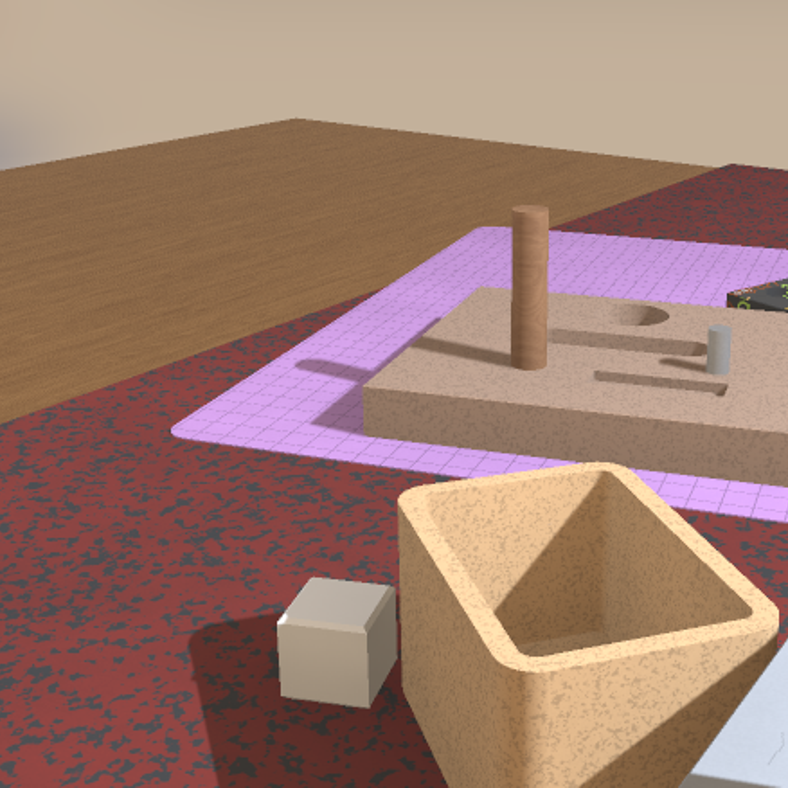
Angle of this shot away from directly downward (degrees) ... 70 deg
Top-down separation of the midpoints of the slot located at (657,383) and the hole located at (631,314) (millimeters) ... 93 mm
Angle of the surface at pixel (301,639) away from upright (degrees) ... 0 deg
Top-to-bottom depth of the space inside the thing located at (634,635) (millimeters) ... 50 mm
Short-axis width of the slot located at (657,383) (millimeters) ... 15 mm
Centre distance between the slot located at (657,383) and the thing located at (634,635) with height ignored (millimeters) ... 212 mm
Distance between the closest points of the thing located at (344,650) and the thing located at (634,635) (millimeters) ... 5 mm
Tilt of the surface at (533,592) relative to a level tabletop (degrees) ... 90 deg
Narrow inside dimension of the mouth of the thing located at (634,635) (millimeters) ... 54 mm
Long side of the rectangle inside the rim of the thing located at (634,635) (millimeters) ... 83 mm
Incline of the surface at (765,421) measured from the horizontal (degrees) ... 2 deg
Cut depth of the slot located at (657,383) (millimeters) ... 4 mm
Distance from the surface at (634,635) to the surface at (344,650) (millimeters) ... 77 mm
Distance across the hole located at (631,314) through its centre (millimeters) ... 35 mm
